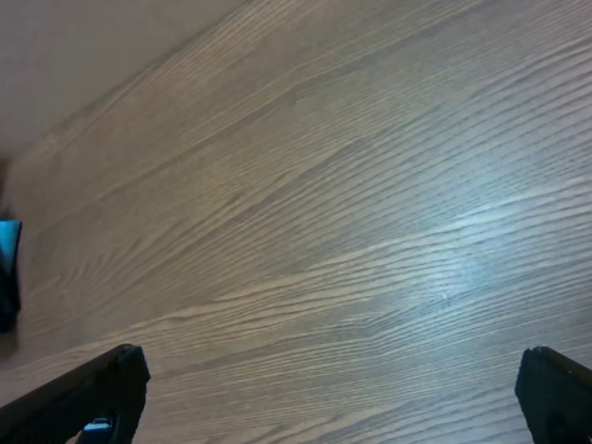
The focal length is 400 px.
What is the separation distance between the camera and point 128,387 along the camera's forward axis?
91 mm

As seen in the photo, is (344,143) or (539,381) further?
(344,143)

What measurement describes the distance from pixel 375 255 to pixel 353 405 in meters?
0.162

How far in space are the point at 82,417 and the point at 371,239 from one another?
379mm

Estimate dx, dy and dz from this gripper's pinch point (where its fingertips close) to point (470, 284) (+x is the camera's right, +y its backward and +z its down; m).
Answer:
(0.163, -0.284, 0.027)

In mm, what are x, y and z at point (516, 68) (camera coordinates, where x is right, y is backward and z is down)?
(220, -378, -153)

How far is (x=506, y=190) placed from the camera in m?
0.371

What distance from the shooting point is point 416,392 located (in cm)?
39.4

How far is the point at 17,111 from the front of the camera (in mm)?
679

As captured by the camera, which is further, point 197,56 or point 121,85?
point 121,85

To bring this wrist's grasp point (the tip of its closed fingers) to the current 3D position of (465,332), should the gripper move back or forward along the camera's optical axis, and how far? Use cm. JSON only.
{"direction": "forward", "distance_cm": 28.3}

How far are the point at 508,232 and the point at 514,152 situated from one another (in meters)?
0.079

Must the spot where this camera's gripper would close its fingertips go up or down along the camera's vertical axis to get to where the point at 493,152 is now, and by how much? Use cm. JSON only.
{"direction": "up", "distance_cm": 10.4}

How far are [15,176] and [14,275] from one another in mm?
185

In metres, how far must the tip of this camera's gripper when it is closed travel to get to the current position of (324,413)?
0.389

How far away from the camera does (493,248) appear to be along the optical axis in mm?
372

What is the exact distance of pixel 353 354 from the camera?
0.431 m

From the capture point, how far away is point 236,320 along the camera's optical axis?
510 millimetres

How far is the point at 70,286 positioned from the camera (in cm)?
67.2

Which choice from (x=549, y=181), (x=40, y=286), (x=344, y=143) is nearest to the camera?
(x=549, y=181)

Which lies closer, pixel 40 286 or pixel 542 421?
pixel 542 421

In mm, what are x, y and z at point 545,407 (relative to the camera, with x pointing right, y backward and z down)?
(53, -80, 39)

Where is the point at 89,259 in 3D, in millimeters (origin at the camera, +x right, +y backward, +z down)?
(-322, -658, 59)

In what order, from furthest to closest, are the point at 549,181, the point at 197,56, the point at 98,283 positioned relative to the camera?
the point at 98,283, the point at 197,56, the point at 549,181

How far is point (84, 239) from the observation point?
66.8 centimetres

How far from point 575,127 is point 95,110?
690mm

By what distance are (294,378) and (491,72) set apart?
395mm
